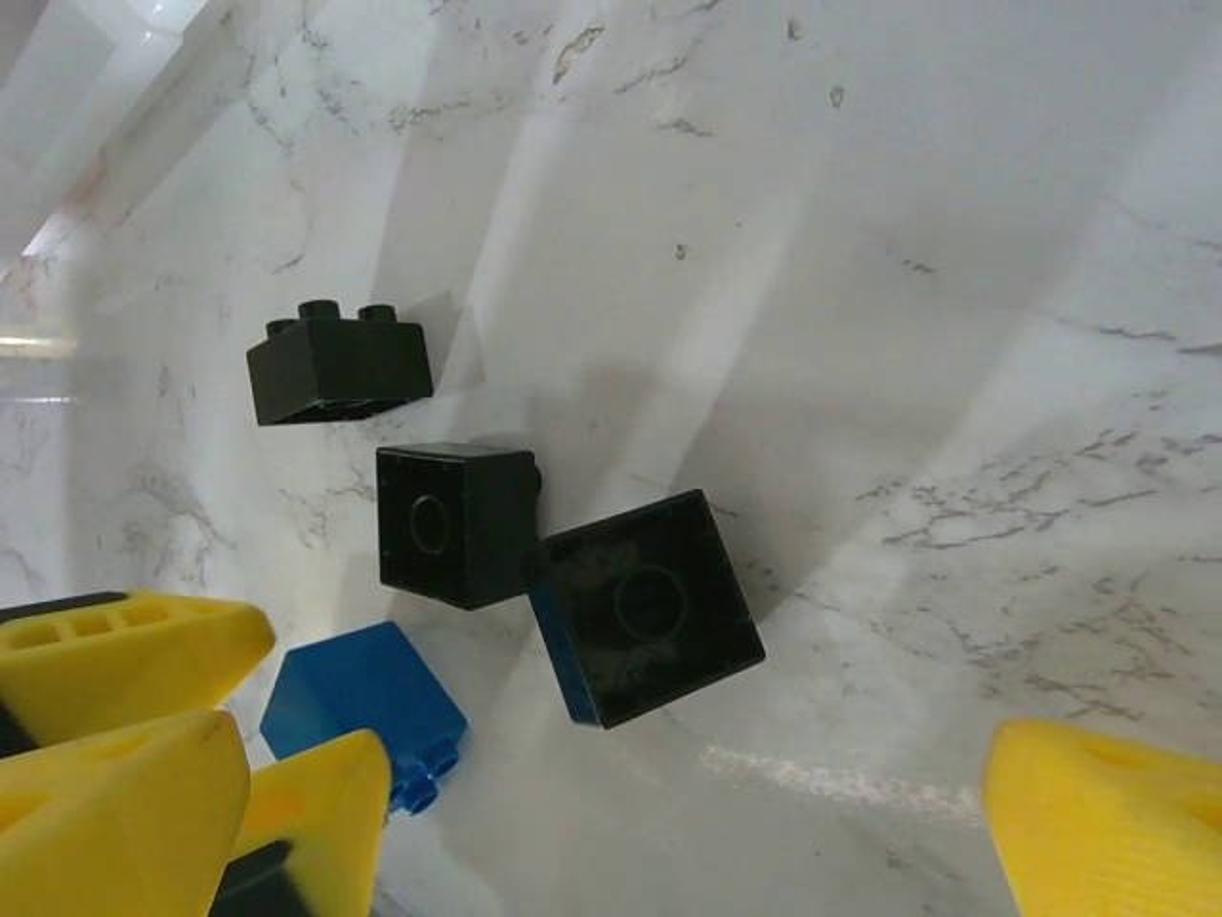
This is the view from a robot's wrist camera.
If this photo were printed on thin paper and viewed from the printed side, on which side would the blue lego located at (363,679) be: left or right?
left
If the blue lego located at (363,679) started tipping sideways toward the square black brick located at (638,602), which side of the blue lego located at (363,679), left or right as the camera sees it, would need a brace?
right
